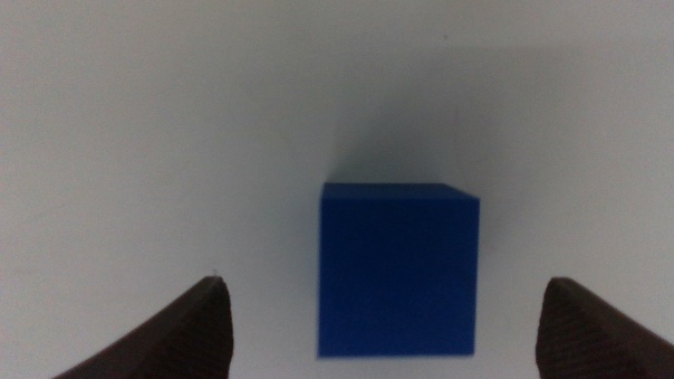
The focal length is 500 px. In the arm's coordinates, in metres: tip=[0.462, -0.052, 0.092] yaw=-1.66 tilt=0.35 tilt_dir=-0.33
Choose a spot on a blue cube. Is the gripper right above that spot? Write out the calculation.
Blue cube: at (398, 268)
Where the gripper would land: (367, 292)
Gap right in the image: about 0.009 m
Gap up in the image: about 0.007 m
Image right, in the arm's axes = (cos(yaw), sin(yaw)) = (cos(-1.66), sin(-1.66)) = (-0.089, -0.996)
Image up, in the arm's axes = (-sin(yaw), cos(yaw)) = (0.996, -0.089)
Move = gap right * image right + gap up * image up = 0.009 * (-0.089, -0.996) + 0.007 * (0.996, -0.089) = (0.006, -0.010) m
New position = tip + move = (0.462, -0.052) + (0.006, -0.010) = (0.468, -0.062) m
Distance to move = sqrt(0.006^2 + (-0.010)^2) = 0.012 m
Lined up (within 0.02 m)? 0.012 < 0.02, so yes
